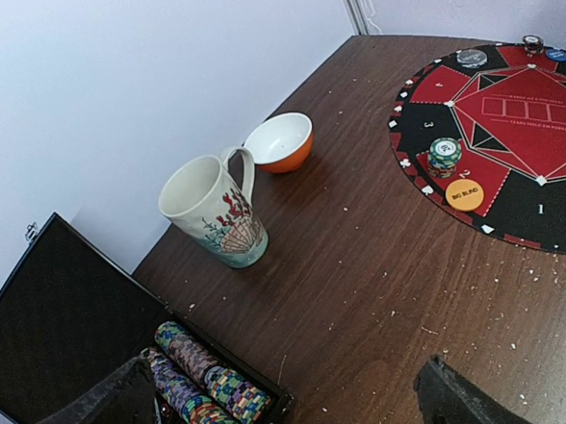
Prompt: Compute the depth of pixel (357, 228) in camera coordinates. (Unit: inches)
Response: About 15.7 inches.

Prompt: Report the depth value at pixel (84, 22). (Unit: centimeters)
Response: 36.7 centimeters from the camera.

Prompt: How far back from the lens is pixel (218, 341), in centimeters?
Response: Depth: 38.0 centimeters.

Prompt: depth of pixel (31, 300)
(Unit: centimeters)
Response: Approximately 32.6 centimeters.

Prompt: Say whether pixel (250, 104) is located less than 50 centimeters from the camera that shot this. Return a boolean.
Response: False

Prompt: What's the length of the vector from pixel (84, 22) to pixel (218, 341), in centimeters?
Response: They're about 49.9 centimeters apart.

